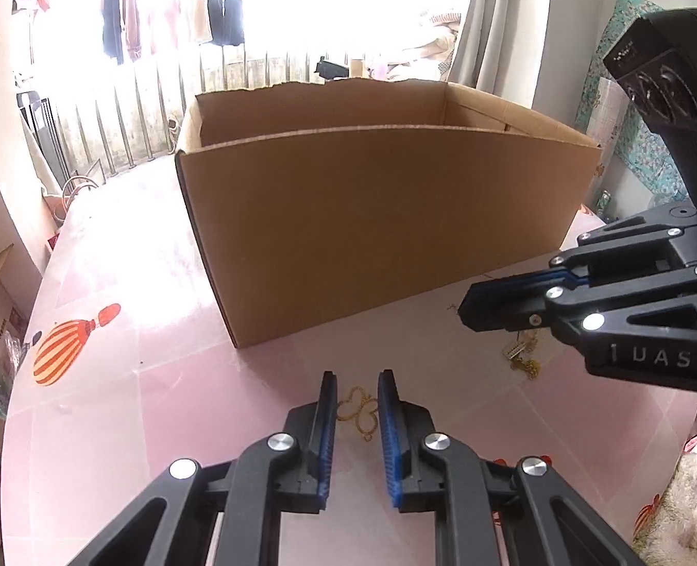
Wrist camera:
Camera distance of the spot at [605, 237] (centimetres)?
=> Approx. 10.5 centimeters
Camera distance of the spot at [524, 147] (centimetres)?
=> Approx. 13.3 centimeters
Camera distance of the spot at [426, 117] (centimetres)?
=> Approx. 29.9 centimeters
